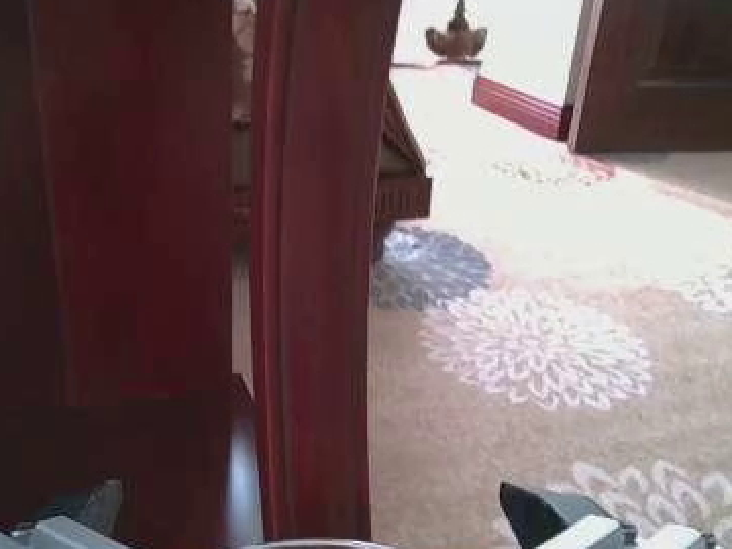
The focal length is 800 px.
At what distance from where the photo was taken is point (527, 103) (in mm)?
2217

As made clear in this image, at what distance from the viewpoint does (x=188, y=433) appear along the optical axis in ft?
2.708

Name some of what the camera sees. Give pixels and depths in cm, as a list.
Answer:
- table leg (315, 166): 43.5 cm

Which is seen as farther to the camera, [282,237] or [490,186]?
[490,186]

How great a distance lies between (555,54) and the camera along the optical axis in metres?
2.093

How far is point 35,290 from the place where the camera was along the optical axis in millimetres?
773

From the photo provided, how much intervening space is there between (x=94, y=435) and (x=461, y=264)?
0.767 metres

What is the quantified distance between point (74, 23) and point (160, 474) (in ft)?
1.419

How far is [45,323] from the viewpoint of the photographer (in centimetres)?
78.9

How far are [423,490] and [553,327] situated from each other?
1.492ft

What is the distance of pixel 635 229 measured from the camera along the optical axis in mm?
1603

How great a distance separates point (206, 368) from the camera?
2.906 feet

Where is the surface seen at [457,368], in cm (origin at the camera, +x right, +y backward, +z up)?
(12.0, -108.5, -12.7)

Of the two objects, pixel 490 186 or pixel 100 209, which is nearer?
pixel 100 209

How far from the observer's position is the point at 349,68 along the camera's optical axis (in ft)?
1.345

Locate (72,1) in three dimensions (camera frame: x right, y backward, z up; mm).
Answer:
(-260, -689, 242)

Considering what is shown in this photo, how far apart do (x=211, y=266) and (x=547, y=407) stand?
18.40 inches
